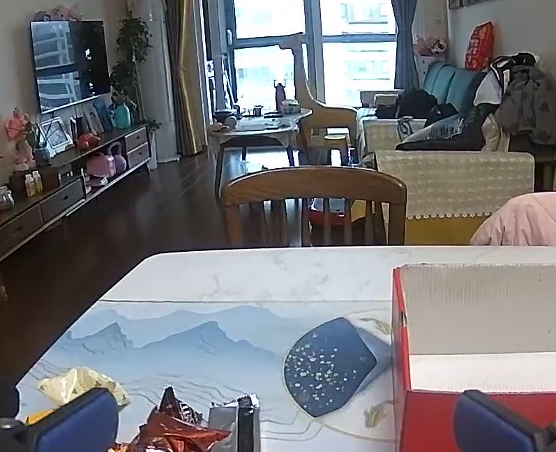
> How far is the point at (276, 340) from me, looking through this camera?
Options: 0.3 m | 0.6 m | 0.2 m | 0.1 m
0.6 m
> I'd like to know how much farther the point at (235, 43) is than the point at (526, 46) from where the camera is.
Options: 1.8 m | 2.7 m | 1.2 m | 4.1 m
2.7 m
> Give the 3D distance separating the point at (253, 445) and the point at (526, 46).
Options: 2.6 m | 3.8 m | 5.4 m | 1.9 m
2.6 m
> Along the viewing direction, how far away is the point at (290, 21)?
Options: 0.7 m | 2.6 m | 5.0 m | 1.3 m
5.0 m
